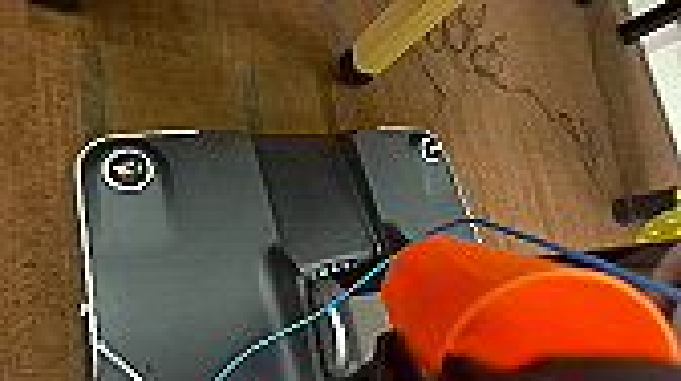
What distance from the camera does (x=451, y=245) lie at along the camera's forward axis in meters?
0.15

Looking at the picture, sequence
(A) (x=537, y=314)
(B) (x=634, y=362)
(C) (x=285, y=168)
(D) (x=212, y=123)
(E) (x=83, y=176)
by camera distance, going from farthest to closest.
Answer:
(D) (x=212, y=123) > (C) (x=285, y=168) > (E) (x=83, y=176) > (A) (x=537, y=314) > (B) (x=634, y=362)

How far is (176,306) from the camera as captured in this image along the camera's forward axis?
1.439 ft

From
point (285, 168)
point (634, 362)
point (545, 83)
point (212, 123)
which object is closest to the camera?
point (634, 362)

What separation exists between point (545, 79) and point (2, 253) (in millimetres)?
1652

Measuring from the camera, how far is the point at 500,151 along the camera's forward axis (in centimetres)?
110.0

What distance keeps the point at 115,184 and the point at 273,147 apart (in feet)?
0.84

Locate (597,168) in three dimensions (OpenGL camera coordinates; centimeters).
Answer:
(105.0, 9.2, -149.9)

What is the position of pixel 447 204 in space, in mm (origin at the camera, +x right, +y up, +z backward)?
(216, -28, -739)

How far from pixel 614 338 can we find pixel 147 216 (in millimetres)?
466

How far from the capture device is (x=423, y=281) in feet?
0.46

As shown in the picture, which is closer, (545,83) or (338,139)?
(338,139)

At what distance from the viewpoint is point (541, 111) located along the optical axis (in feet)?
4.39

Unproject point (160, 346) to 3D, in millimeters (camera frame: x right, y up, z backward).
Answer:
(-206, -179, -420)

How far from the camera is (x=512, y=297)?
0.453ft

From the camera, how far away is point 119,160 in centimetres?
45.5

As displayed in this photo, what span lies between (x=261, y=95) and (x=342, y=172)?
0.937ft

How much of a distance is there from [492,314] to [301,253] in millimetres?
432

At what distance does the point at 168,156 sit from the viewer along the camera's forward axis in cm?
48.7

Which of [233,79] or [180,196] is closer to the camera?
[180,196]

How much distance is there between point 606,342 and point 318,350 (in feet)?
1.22

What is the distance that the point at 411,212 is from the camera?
674 mm

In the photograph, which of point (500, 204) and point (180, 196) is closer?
point (180, 196)
